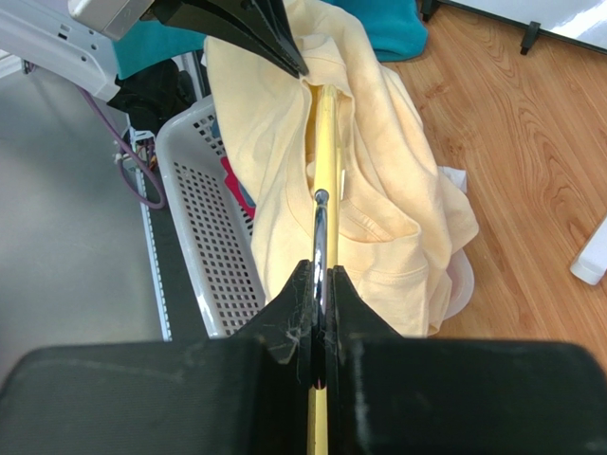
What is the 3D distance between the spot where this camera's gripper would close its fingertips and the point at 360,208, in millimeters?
177

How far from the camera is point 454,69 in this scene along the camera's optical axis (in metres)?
0.550

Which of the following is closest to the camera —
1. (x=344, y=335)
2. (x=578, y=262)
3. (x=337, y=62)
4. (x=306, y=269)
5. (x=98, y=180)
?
(x=344, y=335)

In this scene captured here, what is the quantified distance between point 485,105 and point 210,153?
37.3 cm

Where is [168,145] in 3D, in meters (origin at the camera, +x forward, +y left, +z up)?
(0.508, 0.164, 0.101)

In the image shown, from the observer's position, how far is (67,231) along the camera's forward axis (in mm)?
636

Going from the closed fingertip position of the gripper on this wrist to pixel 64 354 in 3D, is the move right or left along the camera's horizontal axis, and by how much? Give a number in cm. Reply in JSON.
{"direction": "left", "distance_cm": 2.8}

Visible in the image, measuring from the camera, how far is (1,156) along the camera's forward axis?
28.21 inches

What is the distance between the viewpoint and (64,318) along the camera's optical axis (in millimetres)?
594

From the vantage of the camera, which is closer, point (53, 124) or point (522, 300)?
point (522, 300)

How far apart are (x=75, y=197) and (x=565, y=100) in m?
0.714

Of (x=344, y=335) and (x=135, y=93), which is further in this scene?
(x=135, y=93)

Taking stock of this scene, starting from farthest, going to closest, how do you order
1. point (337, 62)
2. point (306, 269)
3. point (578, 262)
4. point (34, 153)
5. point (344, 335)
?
point (34, 153), point (578, 262), point (337, 62), point (306, 269), point (344, 335)

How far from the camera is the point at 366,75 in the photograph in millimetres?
348

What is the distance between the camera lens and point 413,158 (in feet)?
1.047

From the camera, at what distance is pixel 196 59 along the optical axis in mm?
674

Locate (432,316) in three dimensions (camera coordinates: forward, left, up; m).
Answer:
(0.308, -0.100, -0.068)

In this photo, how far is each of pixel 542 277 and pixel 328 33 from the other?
354mm

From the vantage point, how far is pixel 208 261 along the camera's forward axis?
0.471m

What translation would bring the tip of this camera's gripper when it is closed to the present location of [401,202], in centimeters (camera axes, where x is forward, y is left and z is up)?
(16.9, -7.0, 3.6)

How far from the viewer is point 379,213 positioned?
0.314 meters

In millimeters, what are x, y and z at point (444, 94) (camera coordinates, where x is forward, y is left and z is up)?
(544, -193, 182)

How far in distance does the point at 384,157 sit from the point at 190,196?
0.271 m

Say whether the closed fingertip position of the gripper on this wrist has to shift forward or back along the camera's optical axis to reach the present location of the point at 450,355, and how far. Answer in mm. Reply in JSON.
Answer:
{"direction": "back", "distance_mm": 116}

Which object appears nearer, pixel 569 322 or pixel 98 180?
pixel 569 322

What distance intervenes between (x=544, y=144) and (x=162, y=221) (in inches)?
20.41

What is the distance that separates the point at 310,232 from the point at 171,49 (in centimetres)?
29.5
